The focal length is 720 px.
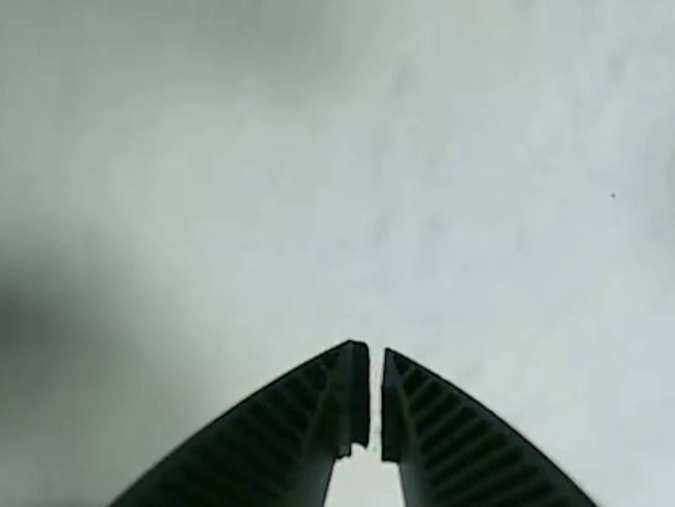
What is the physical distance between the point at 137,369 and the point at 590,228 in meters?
0.132

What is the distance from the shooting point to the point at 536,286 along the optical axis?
20.0 centimetres

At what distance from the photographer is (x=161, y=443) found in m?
0.210

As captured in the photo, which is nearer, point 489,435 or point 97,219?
point 489,435

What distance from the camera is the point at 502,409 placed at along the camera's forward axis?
20.8 centimetres

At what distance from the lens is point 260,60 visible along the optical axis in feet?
0.616

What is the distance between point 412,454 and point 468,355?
0.104 metres

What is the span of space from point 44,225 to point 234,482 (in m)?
0.124

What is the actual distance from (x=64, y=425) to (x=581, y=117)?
0.165 meters

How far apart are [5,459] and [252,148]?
111mm

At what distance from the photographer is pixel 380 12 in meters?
0.185

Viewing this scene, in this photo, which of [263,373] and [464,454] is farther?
[263,373]

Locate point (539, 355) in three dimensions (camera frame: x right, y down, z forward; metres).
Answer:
(0.058, 0.029, 0.204)

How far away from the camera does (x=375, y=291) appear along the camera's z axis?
0.657 feet

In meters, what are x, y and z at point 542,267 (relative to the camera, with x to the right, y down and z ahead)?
(0.057, 0.004, 0.198)

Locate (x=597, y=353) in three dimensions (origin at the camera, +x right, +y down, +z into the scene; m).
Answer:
(0.075, 0.029, 0.204)

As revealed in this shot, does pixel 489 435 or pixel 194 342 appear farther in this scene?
pixel 194 342

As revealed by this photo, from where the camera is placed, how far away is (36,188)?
0.196m

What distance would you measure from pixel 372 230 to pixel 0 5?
0.106 meters

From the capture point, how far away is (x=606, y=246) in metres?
0.197

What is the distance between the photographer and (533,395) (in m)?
0.207
